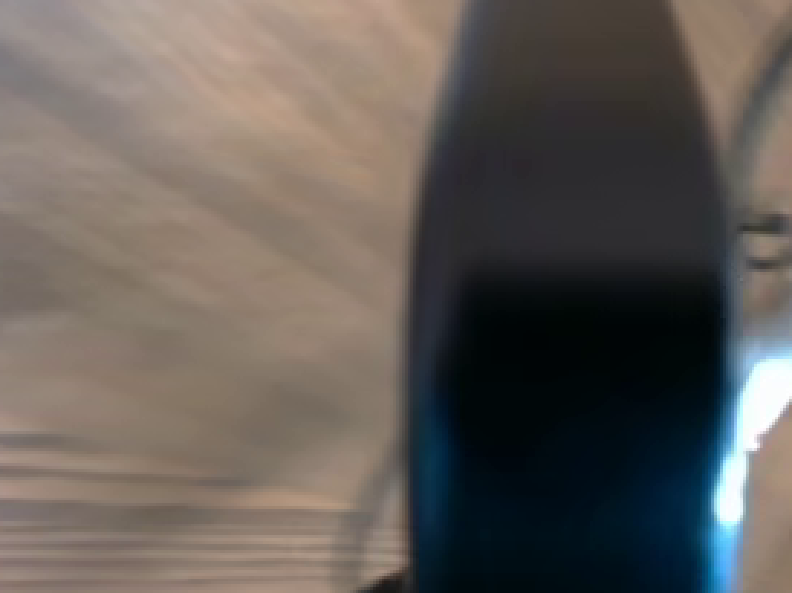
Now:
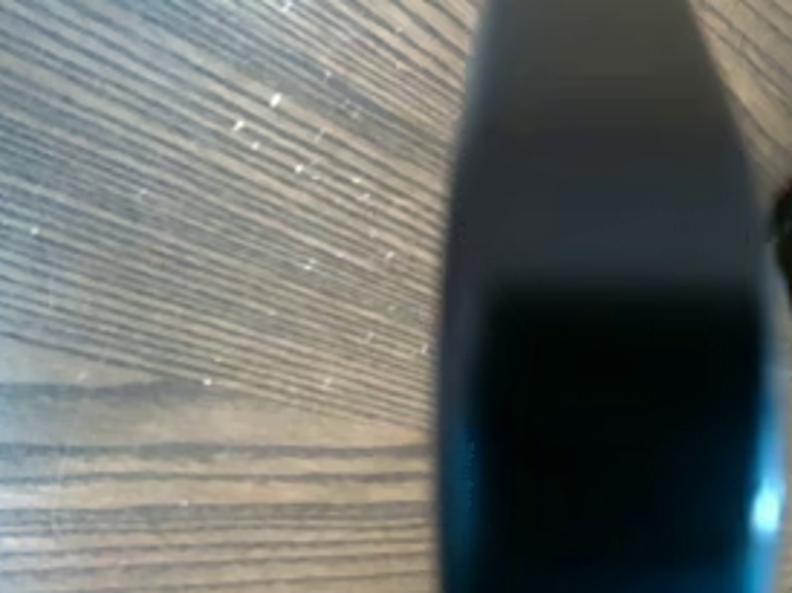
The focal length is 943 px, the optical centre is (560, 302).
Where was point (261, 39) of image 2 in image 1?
out of view
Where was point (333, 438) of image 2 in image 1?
out of view
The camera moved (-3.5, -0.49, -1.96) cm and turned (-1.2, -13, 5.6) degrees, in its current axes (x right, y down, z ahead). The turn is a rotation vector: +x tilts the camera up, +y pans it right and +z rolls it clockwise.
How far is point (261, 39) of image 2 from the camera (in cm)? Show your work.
In image 1: out of view, so can't triangulate
Estimated depth ~ 22.0 cm
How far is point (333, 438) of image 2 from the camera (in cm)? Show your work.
In image 1: out of view, so can't triangulate
Estimated depth ~ 29.3 cm
